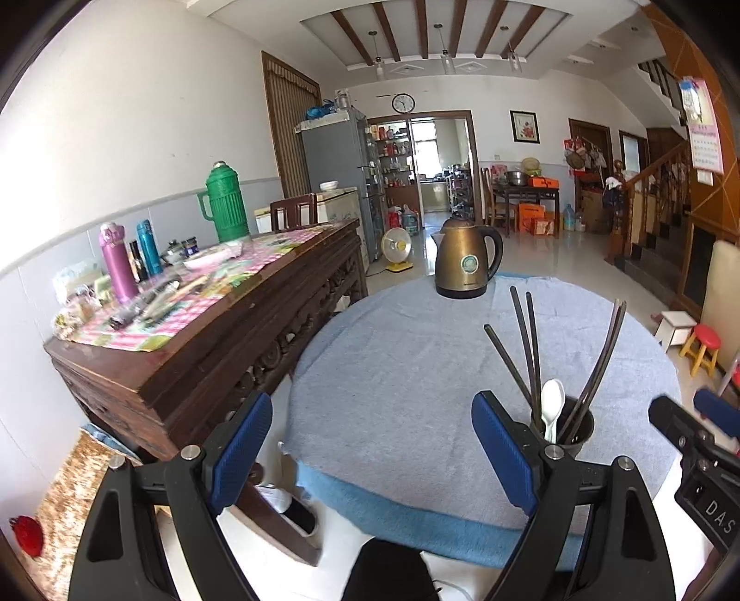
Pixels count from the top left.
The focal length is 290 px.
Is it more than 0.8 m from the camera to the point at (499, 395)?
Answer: nope
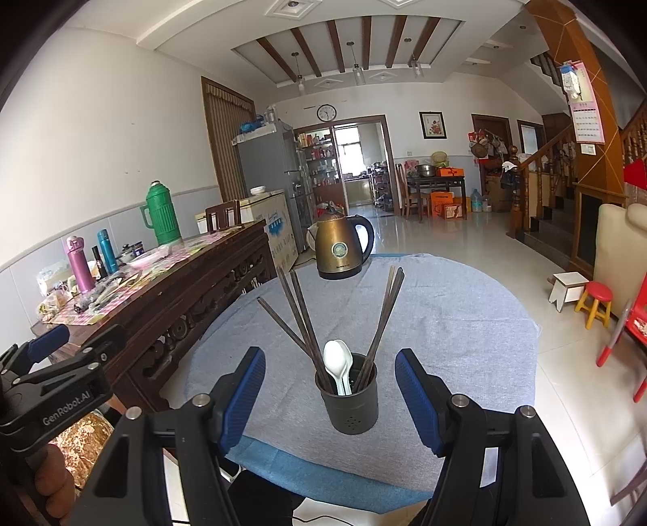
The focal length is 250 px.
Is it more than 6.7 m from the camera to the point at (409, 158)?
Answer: nope
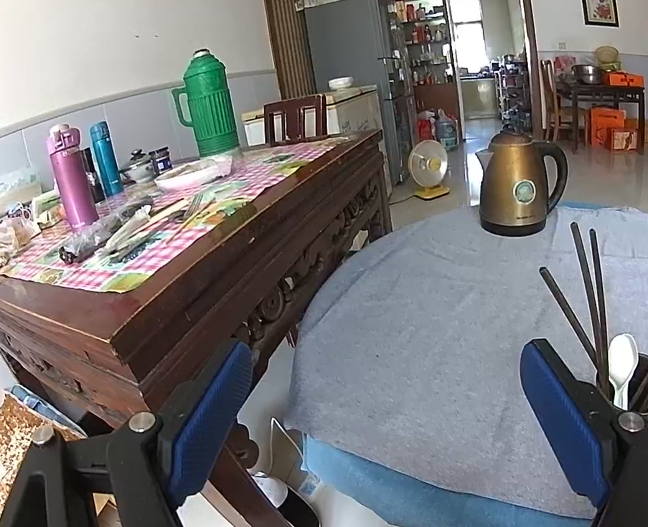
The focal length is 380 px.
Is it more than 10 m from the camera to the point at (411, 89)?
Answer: nope
